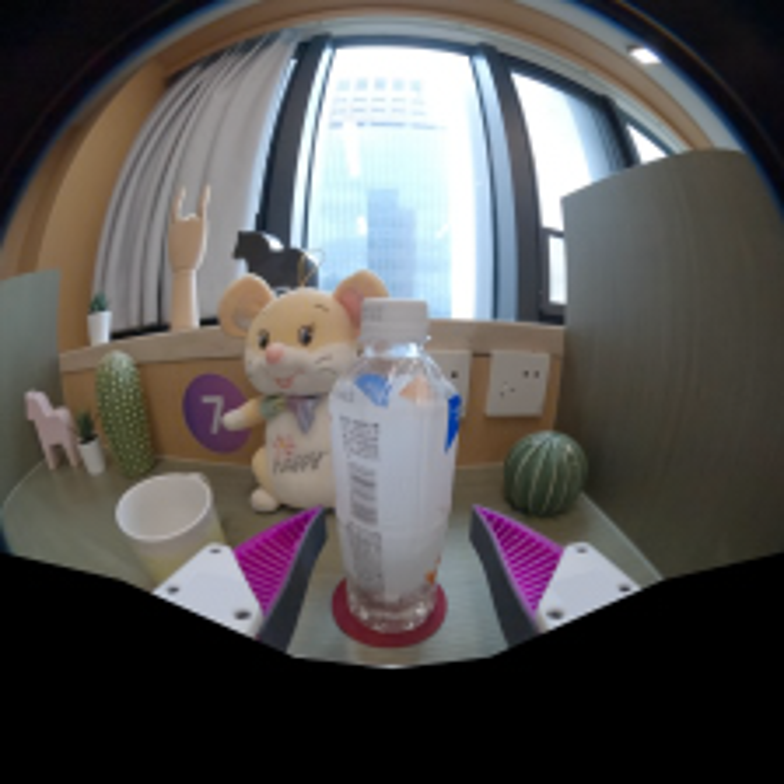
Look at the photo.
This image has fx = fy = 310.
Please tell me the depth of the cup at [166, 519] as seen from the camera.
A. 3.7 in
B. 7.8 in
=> B.
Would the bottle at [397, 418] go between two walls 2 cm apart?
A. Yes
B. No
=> B.
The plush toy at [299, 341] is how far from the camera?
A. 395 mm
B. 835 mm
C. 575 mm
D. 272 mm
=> D.
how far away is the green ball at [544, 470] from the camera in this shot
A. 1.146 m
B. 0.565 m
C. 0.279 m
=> C.
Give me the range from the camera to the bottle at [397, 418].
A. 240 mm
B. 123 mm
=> B.
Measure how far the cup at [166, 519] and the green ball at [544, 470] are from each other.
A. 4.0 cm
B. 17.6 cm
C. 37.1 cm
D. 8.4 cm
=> C.
